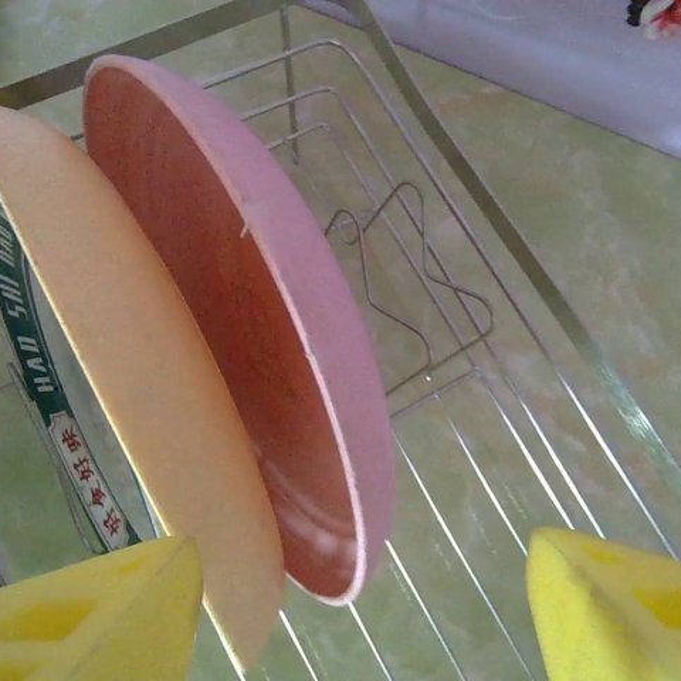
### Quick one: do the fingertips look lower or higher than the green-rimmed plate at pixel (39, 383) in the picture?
In the picture, the fingertips appear lower than the green-rimmed plate at pixel (39, 383).

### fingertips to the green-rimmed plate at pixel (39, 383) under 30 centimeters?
yes

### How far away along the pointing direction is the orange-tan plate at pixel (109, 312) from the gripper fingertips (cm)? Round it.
Roughly 3 centimeters ahead of the tips.

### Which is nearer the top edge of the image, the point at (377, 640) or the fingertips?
The fingertips are nearer the top of the image than the point at (377, 640).

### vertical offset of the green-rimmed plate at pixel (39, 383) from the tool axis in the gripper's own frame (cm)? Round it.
The gripper should go 6 centimeters down.

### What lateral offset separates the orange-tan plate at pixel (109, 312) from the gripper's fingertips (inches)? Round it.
Best guess: 2 inches to the left.

